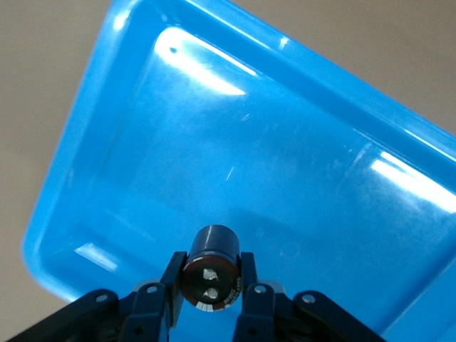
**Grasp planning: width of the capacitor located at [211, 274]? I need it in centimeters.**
Around 2.8 centimeters, I'd say.

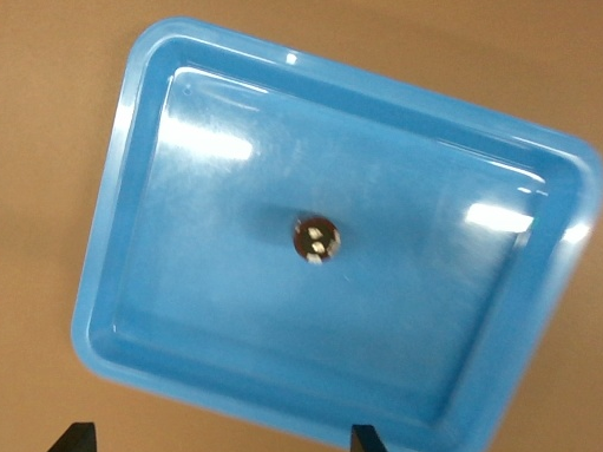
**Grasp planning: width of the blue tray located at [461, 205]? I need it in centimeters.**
Around 33.2 centimeters, I'd say.

